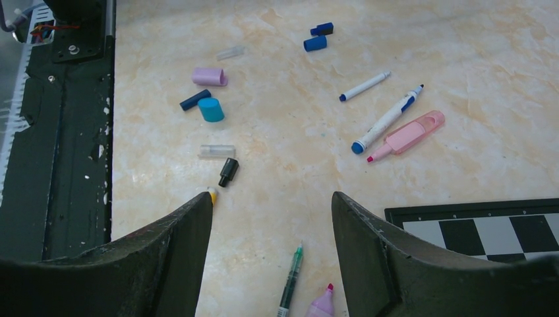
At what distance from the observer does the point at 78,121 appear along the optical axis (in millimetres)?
368

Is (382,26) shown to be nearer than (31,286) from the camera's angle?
No

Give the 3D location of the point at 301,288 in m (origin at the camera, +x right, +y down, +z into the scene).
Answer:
(0.021, 0.125, 0.279)

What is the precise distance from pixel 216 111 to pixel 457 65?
0.337 metres

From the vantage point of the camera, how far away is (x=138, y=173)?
337 millimetres

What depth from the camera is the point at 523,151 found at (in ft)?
1.101

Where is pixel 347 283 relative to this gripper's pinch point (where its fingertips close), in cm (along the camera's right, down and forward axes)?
(3.2, 3.1, -3.1)

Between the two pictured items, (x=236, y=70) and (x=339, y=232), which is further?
(x=236, y=70)

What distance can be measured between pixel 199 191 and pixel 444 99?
0.332m

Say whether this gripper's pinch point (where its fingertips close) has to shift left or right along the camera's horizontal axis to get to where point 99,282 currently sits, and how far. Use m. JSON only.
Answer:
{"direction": "left", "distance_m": 0.030}

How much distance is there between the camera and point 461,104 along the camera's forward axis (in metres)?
0.367

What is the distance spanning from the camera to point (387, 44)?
1.366ft

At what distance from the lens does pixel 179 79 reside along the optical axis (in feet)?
1.305

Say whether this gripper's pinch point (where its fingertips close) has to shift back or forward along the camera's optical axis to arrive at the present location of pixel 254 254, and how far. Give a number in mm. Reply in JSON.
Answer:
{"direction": "forward", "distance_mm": 145}

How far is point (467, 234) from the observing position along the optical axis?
27.6cm

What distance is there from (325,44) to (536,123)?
289 millimetres

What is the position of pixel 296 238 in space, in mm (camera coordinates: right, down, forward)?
(17, 82, 300)

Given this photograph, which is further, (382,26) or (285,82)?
(382,26)

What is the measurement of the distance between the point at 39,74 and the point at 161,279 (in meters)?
0.469

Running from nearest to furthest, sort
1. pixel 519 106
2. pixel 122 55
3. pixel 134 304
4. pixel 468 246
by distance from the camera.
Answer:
pixel 134 304 < pixel 468 246 < pixel 519 106 < pixel 122 55

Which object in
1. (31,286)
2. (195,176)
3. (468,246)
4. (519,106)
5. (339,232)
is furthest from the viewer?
(519,106)

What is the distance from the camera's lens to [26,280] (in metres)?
0.042

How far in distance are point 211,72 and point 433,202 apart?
1.027 ft

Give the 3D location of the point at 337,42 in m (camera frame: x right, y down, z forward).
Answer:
(0.086, -0.174, 0.420)

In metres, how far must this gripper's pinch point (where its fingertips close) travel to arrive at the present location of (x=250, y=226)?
0.167

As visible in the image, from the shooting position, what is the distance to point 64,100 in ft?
1.252

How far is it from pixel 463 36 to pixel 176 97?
1.396ft
